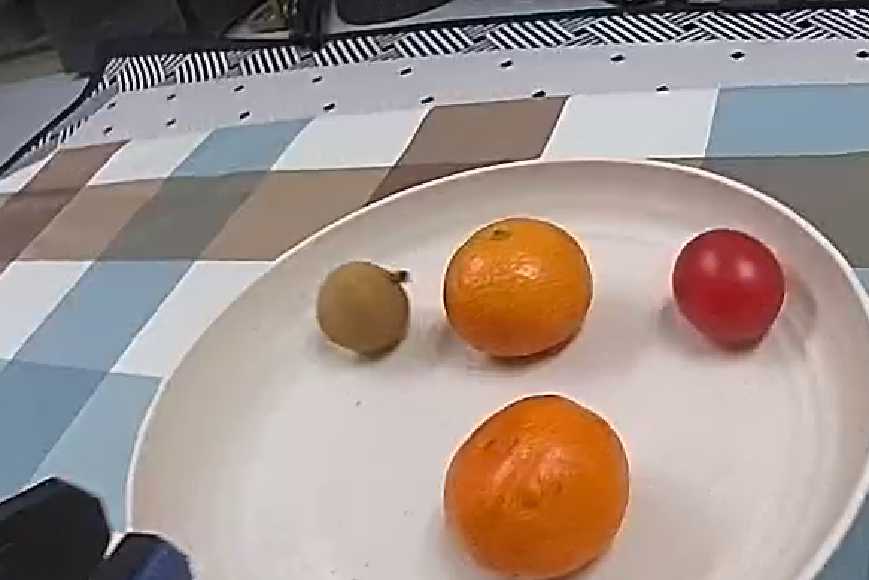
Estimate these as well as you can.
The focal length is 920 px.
**Please tell me the depth of the small tan fruit seen at (x=361, y=306) as seen from the camera. (Unit: centimetres)**
Around 26.6 centimeters.

**Would the small tan fruit seen at (x=361, y=306) go between two walls 1.2 centimeters apart?**
no

**Tell me the distance from the viewpoint to the cream plate. (Unit: centimetres)**
It's 25.1 centimeters away.

